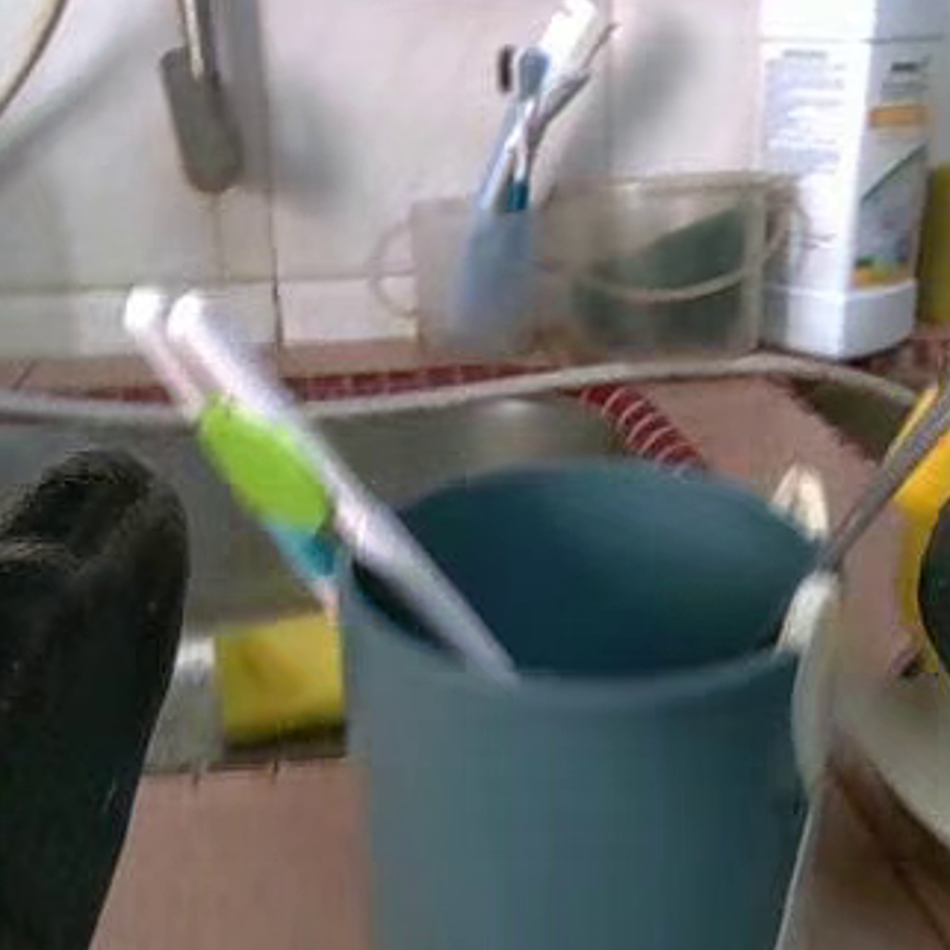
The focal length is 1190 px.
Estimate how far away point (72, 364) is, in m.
0.645
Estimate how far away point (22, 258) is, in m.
0.641
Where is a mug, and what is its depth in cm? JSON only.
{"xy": [600, 795], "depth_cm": 16.8}
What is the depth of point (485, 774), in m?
0.171
